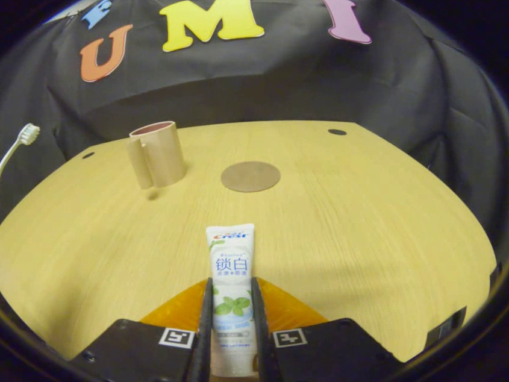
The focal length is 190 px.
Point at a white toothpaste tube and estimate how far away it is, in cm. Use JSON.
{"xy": [231, 273], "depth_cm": 13.1}
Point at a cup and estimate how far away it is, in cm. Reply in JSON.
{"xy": [156, 152], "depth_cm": 27.8}
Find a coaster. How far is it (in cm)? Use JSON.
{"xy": [250, 176], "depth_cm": 31.6}
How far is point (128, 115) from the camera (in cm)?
60.8
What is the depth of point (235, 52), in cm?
44.5
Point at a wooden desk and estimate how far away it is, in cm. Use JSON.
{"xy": [361, 225], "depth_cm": 19.3}
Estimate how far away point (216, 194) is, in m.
0.281
